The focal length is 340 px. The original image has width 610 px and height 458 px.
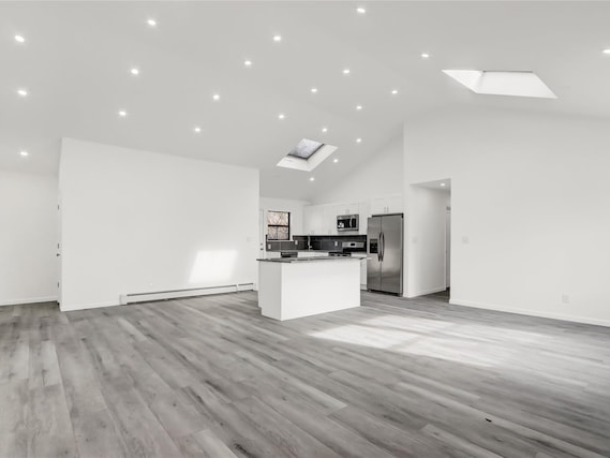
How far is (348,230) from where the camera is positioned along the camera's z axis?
8.98 meters

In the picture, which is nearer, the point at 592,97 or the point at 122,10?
the point at 122,10

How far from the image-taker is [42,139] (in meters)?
5.66

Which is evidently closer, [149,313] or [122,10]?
[122,10]

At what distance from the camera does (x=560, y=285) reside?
5420mm

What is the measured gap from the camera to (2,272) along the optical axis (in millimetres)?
6355

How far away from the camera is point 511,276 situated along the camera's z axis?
19.4ft

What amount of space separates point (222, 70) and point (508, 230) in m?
5.38

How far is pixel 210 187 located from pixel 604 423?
23.0 ft

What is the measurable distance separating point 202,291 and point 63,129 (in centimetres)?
385

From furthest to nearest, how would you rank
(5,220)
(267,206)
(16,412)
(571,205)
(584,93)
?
(267,206)
(5,220)
(571,205)
(584,93)
(16,412)

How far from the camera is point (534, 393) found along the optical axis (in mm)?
2761

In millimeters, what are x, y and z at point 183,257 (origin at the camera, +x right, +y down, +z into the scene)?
(-2528, 604, 7082)

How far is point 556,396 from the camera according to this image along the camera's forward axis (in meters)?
2.71

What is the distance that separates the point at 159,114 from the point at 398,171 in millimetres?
5527

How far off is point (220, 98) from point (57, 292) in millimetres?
5082

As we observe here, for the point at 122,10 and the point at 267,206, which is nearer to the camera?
the point at 122,10

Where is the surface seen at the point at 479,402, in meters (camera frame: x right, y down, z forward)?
(1.30, 1.29, 2.57)

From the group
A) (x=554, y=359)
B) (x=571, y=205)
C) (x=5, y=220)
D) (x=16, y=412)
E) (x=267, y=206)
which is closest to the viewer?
(x=16, y=412)

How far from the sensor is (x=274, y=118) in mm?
6696

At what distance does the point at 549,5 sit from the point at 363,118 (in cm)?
459

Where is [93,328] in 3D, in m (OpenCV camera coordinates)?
(-2.88, 1.36, 4.61)

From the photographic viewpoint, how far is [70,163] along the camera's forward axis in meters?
5.80
